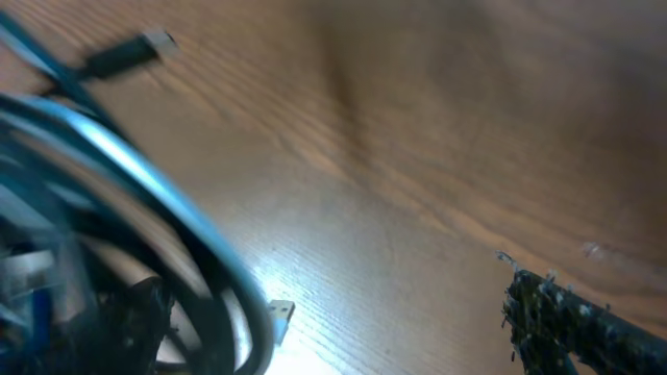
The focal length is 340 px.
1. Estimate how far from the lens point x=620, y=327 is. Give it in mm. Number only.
61
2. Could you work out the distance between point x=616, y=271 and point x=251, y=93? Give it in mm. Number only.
395
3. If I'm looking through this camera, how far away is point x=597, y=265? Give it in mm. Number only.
299
